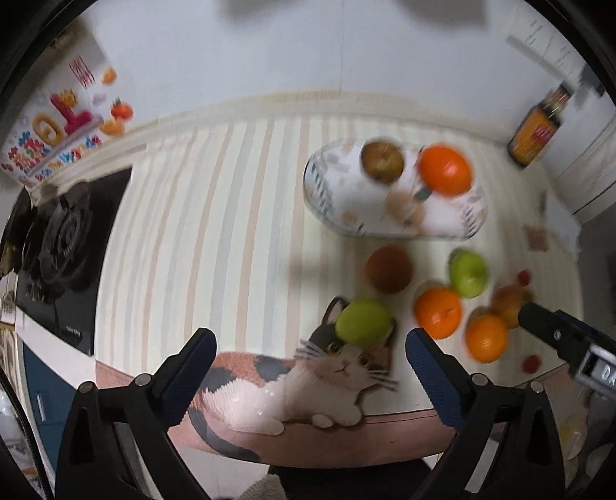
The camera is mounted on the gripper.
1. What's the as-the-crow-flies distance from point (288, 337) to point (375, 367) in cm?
10.9 cm
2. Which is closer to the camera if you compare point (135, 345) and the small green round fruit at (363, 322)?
the small green round fruit at (363, 322)
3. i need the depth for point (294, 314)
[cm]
27.6 cm
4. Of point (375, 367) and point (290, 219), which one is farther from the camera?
point (290, 219)
